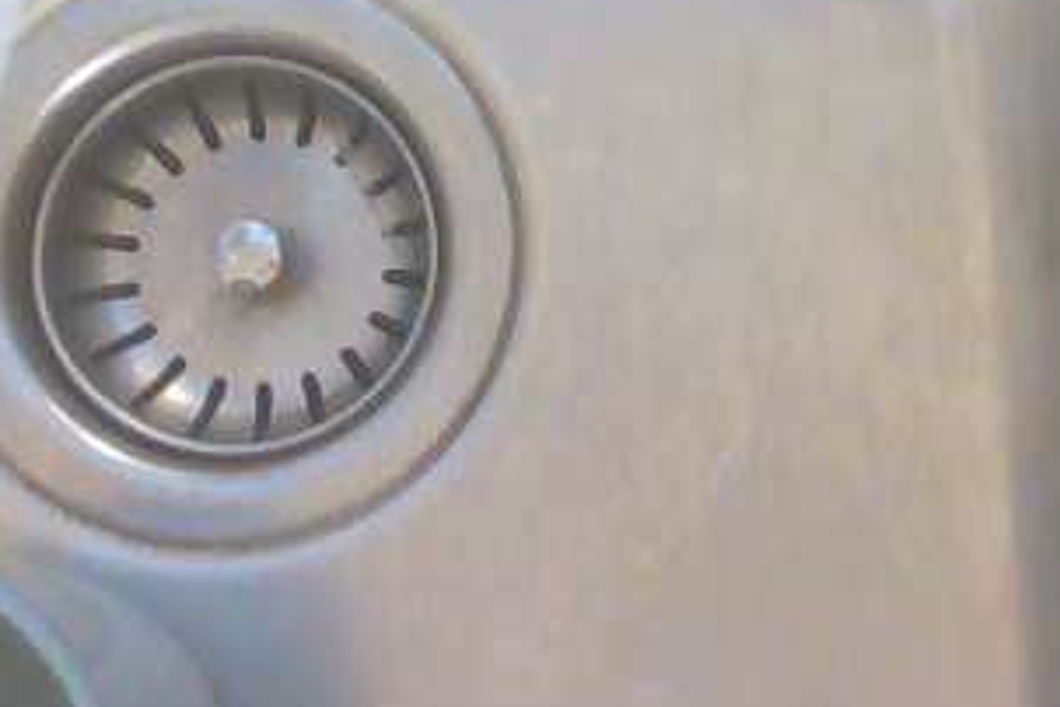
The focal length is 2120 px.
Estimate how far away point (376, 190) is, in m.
0.34
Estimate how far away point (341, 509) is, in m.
0.33
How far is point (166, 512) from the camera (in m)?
0.33
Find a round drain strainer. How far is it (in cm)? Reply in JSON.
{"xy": [239, 215], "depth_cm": 33.5}
